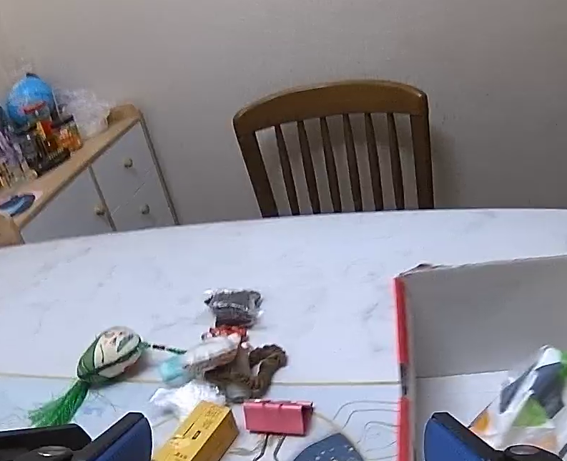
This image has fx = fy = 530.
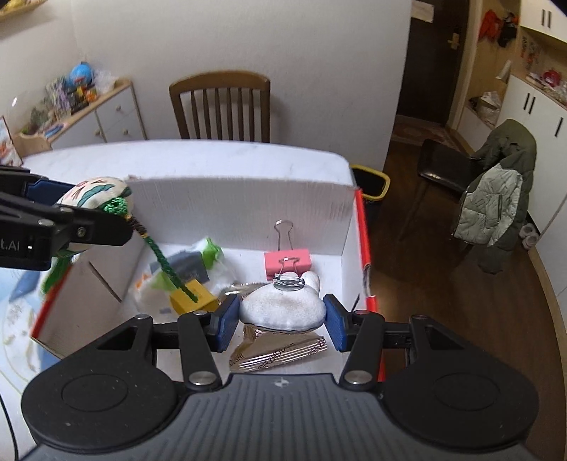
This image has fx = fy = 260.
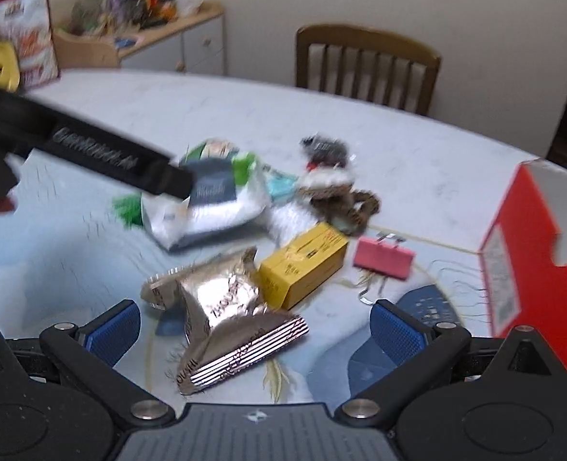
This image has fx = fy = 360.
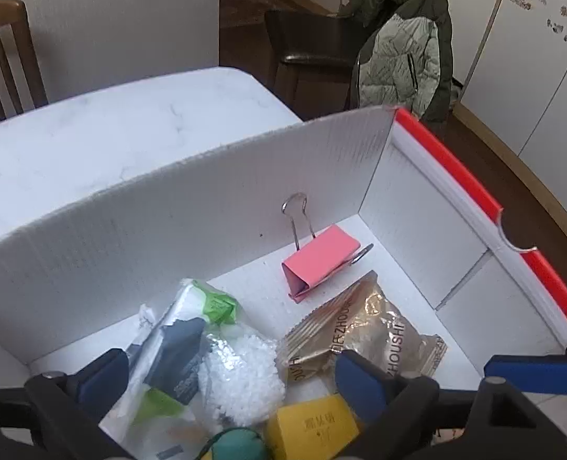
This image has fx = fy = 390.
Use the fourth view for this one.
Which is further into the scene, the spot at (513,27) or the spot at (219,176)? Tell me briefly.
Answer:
Probably the spot at (513,27).
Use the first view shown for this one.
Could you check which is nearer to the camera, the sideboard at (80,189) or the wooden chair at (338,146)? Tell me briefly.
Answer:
The closer one is the sideboard.
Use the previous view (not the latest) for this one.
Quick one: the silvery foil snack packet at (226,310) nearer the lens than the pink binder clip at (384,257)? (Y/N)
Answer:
Y
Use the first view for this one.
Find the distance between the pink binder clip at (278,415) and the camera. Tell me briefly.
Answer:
Somewhere near 406 mm.
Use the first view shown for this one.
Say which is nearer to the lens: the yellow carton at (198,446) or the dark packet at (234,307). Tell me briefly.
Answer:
The yellow carton, I think.
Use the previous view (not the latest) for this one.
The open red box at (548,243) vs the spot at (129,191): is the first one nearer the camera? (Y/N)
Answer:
Y
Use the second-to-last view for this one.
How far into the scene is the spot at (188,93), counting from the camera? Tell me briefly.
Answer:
The depth is 565 mm.
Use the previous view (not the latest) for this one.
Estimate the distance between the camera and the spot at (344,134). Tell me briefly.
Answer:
About 484 mm.
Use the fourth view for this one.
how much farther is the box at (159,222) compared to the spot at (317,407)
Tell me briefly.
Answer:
41 mm.
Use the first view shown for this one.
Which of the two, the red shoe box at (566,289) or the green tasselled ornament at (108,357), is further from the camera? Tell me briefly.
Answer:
The green tasselled ornament is farther.
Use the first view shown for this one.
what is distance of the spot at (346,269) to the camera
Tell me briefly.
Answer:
Approximately 596 mm.
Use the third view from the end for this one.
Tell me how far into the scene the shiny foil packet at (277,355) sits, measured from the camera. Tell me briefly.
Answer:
Somewhere near 232 mm.
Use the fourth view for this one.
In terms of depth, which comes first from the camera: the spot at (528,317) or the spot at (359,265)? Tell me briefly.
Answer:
The spot at (528,317), I think.
